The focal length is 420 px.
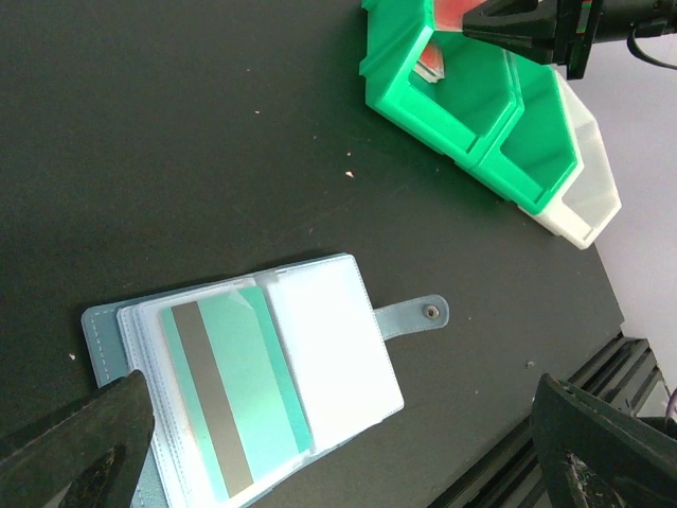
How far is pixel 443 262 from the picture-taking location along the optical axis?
351mm

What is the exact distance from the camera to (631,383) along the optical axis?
1.810ft

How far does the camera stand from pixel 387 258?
1.003 ft

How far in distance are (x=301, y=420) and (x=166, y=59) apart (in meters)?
0.211

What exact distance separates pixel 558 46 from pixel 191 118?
0.289 meters

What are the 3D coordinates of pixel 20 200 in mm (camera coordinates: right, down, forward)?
(-130, -22, 170)

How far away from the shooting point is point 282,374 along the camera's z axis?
0.207m

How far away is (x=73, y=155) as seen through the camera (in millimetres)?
188

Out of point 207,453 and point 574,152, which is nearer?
point 207,453

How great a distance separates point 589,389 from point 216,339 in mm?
454

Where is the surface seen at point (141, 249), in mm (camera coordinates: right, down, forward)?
(-92, -2, 195)

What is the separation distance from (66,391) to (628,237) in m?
0.757

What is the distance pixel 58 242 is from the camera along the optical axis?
6.85 inches

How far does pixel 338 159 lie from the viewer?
305 mm

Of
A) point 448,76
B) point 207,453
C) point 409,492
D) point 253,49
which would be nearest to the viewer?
point 207,453

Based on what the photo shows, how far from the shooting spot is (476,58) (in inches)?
15.83

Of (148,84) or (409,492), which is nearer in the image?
(148,84)

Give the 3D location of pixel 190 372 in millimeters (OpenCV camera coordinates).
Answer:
(-64, 51, 180)

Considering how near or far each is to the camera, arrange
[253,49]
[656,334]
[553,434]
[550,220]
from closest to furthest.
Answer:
[553,434], [253,49], [550,220], [656,334]

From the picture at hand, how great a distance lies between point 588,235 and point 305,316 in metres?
0.426

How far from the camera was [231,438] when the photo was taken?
0.182 metres

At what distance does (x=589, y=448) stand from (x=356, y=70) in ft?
1.126
